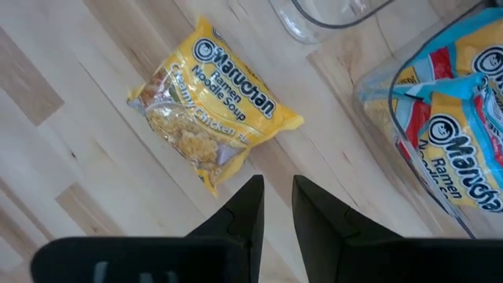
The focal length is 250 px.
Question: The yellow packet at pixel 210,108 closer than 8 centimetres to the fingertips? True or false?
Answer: False.

